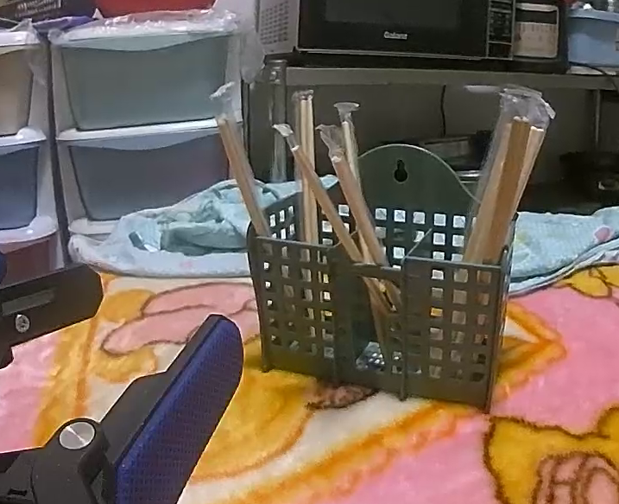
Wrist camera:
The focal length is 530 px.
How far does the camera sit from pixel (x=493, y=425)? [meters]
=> roughly 0.32 meters
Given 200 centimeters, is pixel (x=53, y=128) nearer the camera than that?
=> yes
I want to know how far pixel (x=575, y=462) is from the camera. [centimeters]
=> roughly 27 centimeters
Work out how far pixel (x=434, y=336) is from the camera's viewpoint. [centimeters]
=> roughly 33 centimeters
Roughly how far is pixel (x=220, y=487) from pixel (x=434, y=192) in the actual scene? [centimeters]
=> roughly 25 centimeters
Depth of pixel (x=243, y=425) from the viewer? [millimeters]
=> roughly 339 millimeters
